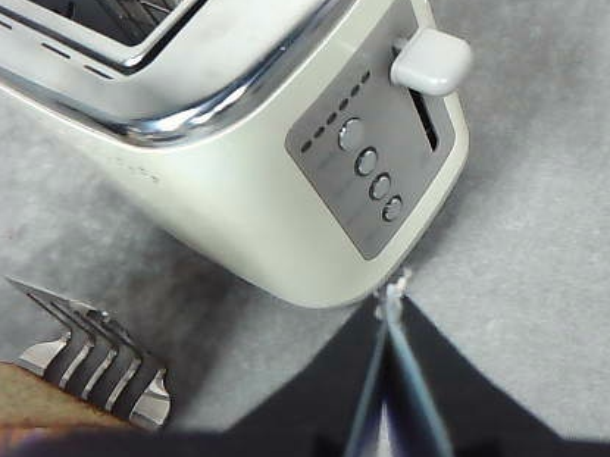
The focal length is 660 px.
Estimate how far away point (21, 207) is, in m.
0.47
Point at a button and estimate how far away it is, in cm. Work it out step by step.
Pixel: (432, 62)
Opposite edges: (399, 51), (466, 74)
Size in the image = sqrt((466 - 399)^2 + (74 - 51)^2) = 71 px
True size: about 2.9 cm
Distance from the camera = focal length * true size / size in the image = 660 * 2.9 / 71 = 27.0 cm
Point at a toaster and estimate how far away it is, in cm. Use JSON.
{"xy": [213, 21], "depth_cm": 24.0}
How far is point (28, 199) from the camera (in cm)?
47.8
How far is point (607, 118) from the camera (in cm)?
38.9
